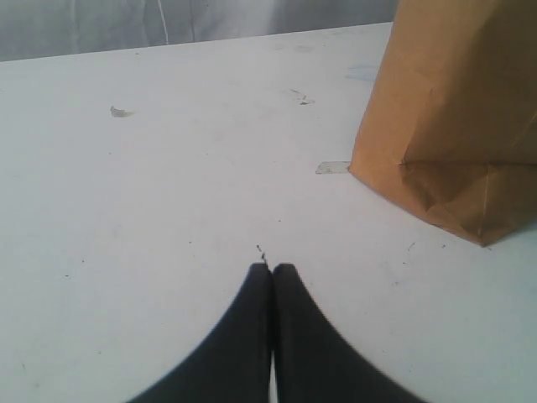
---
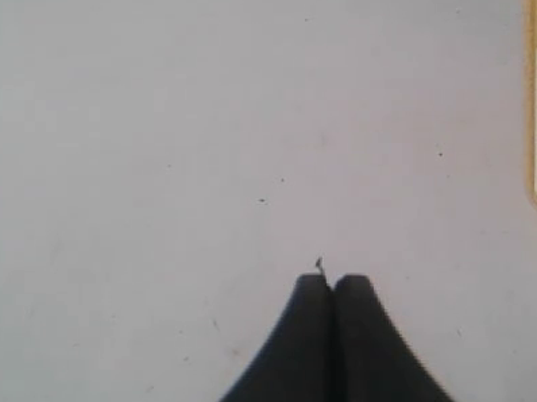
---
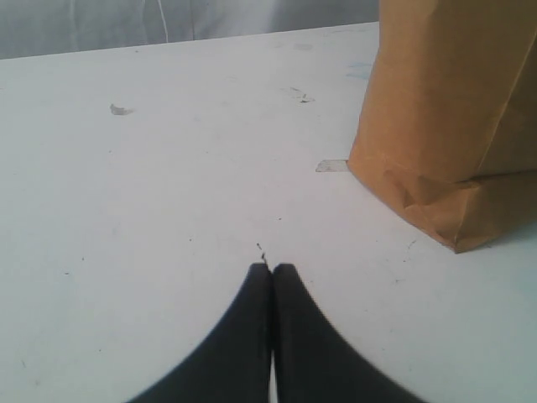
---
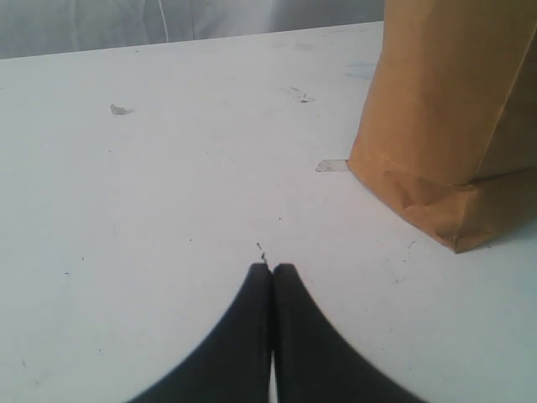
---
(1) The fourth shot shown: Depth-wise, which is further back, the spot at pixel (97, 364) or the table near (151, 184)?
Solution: table near (151, 184)
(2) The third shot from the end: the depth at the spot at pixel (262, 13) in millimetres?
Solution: 457
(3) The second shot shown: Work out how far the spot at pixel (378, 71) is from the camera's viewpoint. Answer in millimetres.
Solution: 379
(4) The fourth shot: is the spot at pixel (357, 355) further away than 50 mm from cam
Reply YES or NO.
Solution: YES.
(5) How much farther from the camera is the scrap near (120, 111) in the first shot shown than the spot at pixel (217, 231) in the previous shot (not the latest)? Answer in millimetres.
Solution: 165
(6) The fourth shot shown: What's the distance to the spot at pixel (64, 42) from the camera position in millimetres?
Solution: 707
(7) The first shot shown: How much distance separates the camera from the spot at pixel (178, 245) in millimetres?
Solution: 330
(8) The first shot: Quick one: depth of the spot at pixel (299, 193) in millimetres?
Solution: 384
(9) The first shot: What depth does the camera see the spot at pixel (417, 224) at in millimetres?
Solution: 352
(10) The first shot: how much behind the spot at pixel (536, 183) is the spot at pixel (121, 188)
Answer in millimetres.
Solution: 73
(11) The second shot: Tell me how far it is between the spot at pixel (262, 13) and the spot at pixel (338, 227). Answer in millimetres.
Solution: 210
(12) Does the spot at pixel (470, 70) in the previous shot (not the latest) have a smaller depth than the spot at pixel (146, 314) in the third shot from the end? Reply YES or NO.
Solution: YES.
